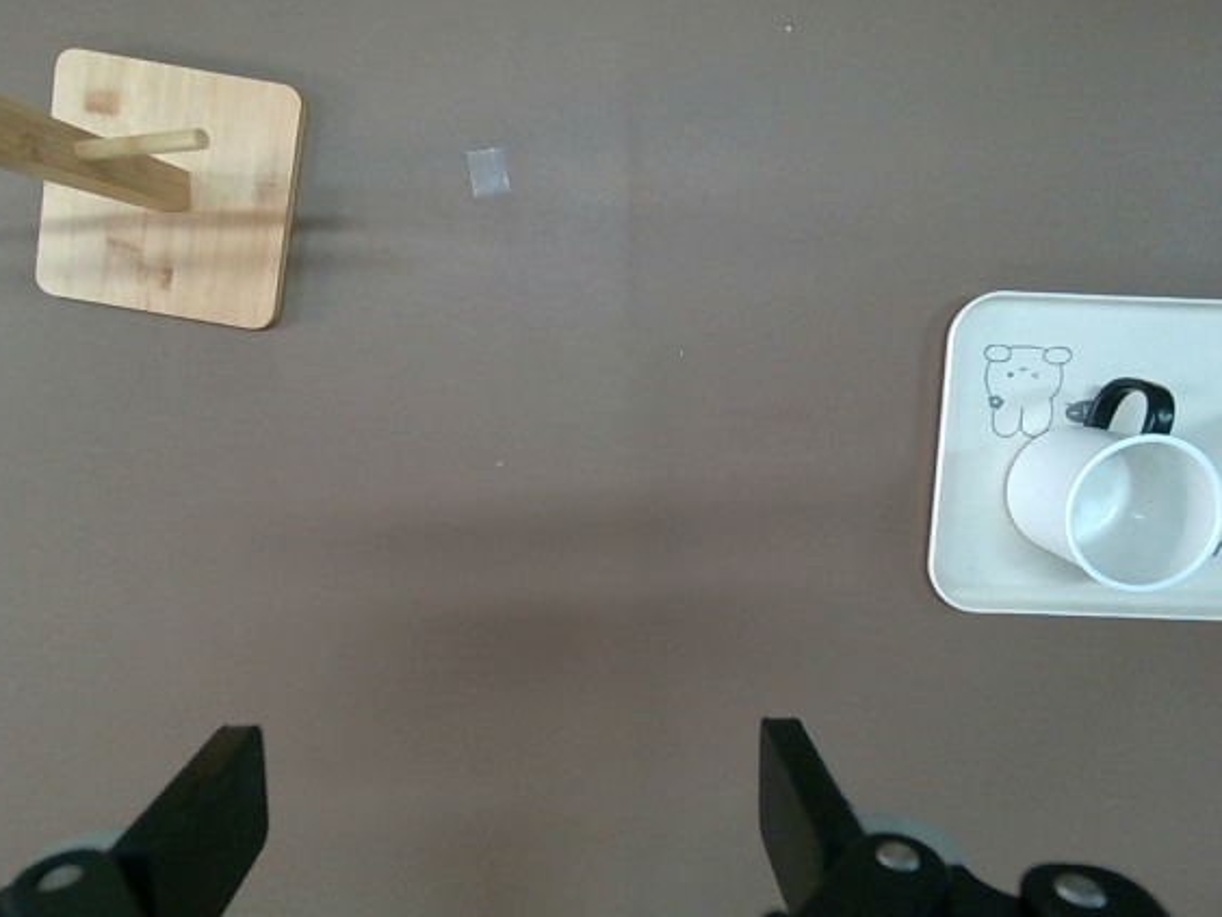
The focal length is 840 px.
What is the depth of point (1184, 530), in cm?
51.4
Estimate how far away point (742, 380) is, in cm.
56.7
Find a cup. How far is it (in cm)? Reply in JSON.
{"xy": [1123, 506], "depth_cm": 57.7}
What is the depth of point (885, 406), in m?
0.569
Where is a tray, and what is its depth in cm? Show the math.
Position in the image: (1028, 350)
Opposite edges: (1091, 614), (1102, 297)
Size in pixels = sqrt((1102 - 1091)^2 + (614 - 297)^2) = 317 px
Physical size ≈ 21.8 cm
Distance = focal length * physical size / size in pixels = 840 * 21.8 / 317 = 57.8 cm
